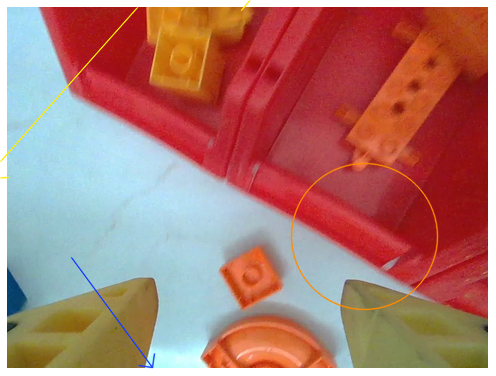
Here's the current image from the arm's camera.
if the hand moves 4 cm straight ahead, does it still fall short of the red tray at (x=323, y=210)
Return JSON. {"result": true}
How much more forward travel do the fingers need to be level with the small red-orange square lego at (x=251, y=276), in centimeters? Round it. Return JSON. {"result_cm": 8}
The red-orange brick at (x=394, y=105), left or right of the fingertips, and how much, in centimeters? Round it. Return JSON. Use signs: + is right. {"right_cm": 9}
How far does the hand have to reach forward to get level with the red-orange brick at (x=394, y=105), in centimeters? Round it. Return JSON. {"result_cm": 11}
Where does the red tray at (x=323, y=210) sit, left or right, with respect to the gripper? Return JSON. {"result": "right"}
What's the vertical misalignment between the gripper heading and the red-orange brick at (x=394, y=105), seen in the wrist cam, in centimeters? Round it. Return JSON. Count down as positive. {"down_cm": -4}
